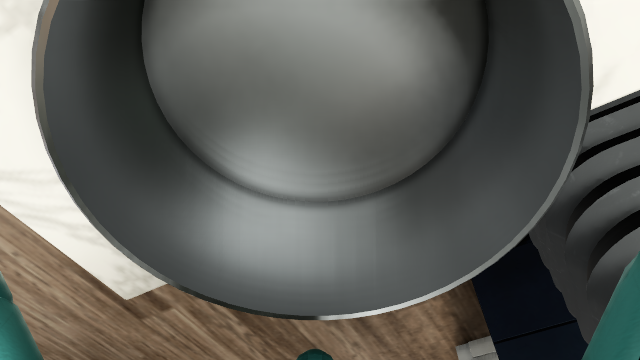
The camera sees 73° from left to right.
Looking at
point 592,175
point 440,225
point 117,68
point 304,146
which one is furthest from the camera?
point 592,175

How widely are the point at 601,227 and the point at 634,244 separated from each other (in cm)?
4.0

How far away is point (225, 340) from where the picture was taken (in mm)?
1912

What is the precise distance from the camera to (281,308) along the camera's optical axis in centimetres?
18.1

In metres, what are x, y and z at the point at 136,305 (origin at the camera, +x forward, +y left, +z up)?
(1.762, 0.742, -0.507)

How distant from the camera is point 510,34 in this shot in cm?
15.5

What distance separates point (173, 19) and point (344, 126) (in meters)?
0.085

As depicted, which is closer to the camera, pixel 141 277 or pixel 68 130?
pixel 68 130

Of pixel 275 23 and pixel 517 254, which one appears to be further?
pixel 517 254

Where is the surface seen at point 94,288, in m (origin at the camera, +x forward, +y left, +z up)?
(1.697, 0.878, -0.423)

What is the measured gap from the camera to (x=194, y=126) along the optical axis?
7.97 inches

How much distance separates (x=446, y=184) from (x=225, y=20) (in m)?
0.117

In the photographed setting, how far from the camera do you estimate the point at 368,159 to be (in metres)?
0.214

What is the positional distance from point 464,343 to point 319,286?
196.6 centimetres

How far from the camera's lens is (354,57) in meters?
0.182

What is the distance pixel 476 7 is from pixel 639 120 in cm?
36.7

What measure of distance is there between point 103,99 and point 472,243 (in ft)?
0.480

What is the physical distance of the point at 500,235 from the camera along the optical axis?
15.9cm

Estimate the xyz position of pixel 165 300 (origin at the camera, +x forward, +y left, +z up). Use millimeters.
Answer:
(1742, 618, -482)

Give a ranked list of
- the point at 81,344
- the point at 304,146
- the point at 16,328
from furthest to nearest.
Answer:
the point at 81,344 > the point at 304,146 > the point at 16,328

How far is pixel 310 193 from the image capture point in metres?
0.227

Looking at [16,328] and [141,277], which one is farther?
[141,277]

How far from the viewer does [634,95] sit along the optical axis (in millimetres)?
462
